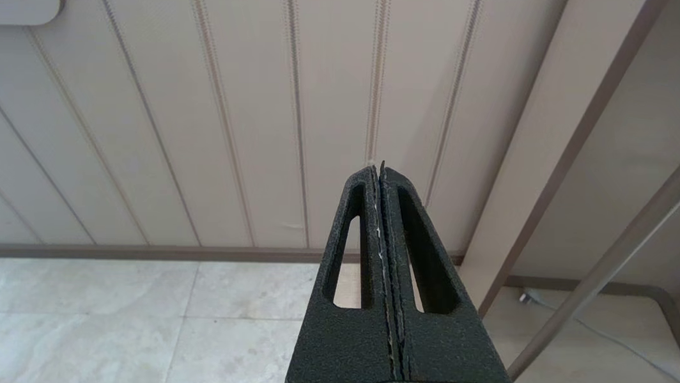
Range to the spot at (84,131)? -> 76.2 cm
Where along the depth axis is the spot at (675,262), counting from the camera? -> 92.4 cm
Which would the camera see as farther away: the spot at (268,145) or the spot at (20,21)? -> the spot at (268,145)
What distance is there between the spot at (268,145) and the spot at (654,164)? -> 69.4 cm
